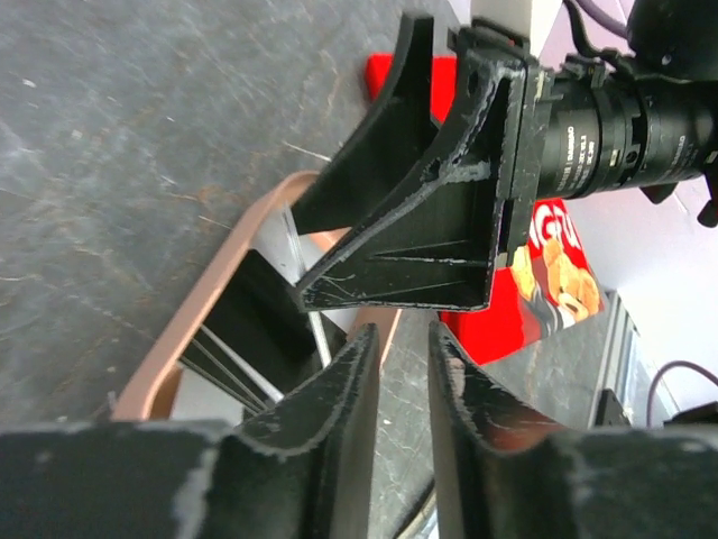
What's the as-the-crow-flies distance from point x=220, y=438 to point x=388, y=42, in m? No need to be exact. Roughly 0.49 m in a straight line.
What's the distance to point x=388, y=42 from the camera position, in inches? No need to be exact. Estimated at 18 in.
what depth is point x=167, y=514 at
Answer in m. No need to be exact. About 0.03 m from the camera.
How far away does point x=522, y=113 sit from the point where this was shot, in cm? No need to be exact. It's 15 cm away.
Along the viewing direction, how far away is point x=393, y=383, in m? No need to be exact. Roughly 0.33 m.
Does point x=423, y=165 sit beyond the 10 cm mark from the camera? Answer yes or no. yes
